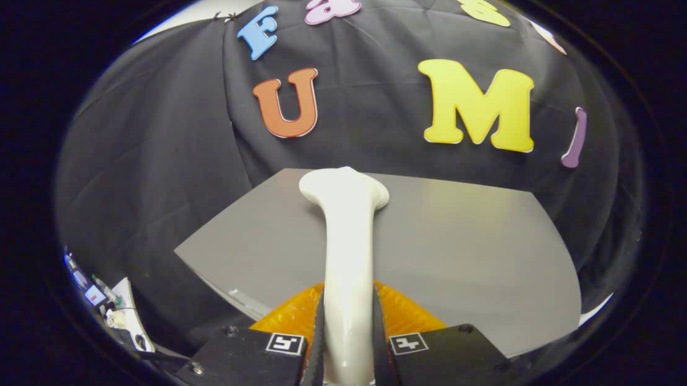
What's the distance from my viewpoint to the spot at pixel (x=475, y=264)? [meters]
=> 0.16
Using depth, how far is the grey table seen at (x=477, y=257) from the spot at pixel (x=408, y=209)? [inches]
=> 5
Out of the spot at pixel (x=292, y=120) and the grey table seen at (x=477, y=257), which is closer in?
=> grey table seen at (x=477, y=257)
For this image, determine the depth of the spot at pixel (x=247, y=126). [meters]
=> 0.66
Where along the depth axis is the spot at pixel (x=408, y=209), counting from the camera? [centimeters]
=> 26
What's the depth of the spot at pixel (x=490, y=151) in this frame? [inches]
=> 19
